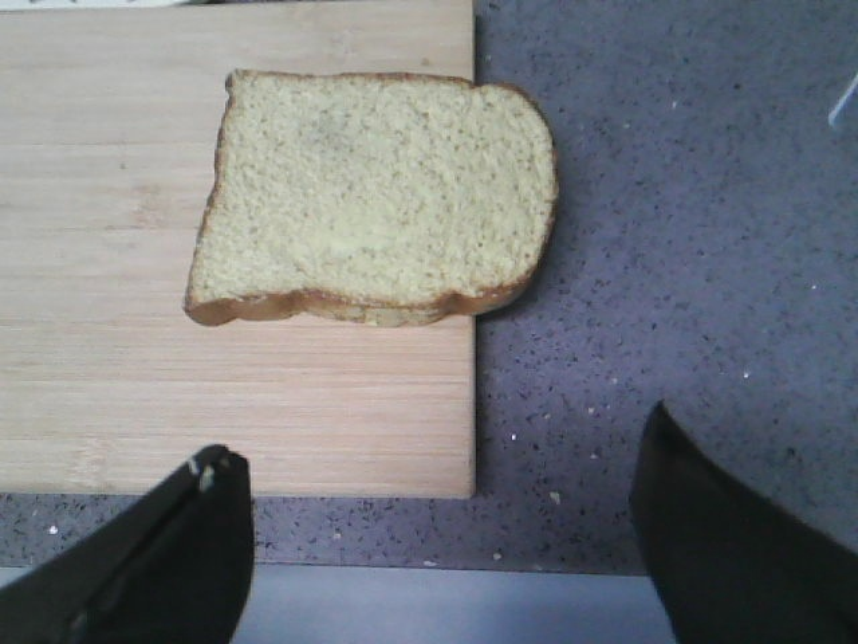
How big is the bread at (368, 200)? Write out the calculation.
Actual size ≈ 13.9 cm
Endpoints: (209, 196), (552, 205)
Size in pixels = √((552 - 209)² + (205 - 196)²) = 343 px
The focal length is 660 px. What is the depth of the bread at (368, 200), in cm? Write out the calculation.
Distance from the camera = focal length × actual size / size in pixels = 660 × 13.9 / 343 = 26.7 cm
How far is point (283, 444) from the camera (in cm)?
24.8
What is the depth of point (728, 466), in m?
0.249
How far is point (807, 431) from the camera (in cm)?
25.1
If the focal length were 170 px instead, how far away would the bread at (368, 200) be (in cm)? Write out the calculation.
Distance from the camera = focal length × actual size / size in pixels = 170 × 13.9 / 343 = 6.9 cm
